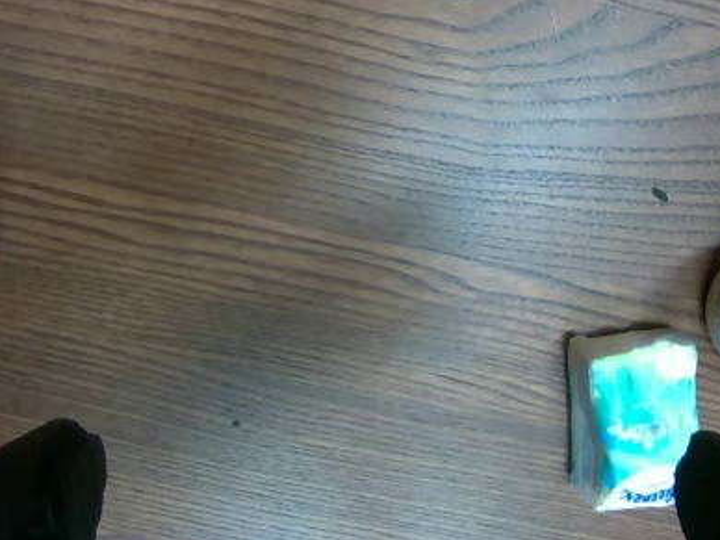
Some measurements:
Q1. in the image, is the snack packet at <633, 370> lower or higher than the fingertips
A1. higher

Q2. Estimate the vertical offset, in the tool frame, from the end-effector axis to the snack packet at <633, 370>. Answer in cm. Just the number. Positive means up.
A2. -8.5

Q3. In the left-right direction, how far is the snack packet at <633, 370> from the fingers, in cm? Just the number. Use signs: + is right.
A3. 10.4

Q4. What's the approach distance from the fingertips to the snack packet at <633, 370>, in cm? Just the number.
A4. 13.2

